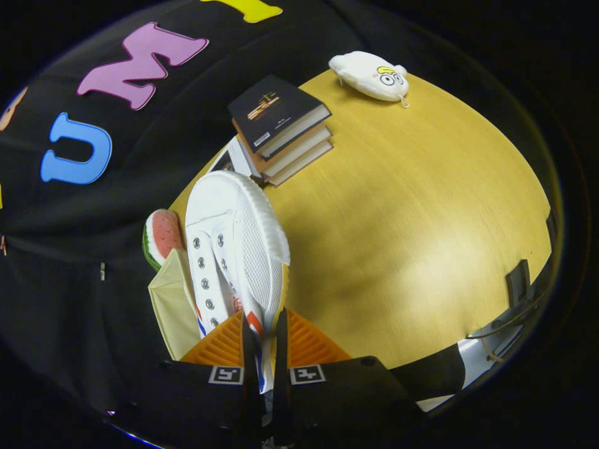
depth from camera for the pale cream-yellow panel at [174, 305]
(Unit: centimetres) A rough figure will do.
41 centimeters
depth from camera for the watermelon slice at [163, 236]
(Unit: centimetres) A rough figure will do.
54 centimeters
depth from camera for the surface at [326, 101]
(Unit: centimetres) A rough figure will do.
45 centimeters
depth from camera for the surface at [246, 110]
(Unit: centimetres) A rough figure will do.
41 centimeters
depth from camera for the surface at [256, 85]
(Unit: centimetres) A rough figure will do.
43 centimeters
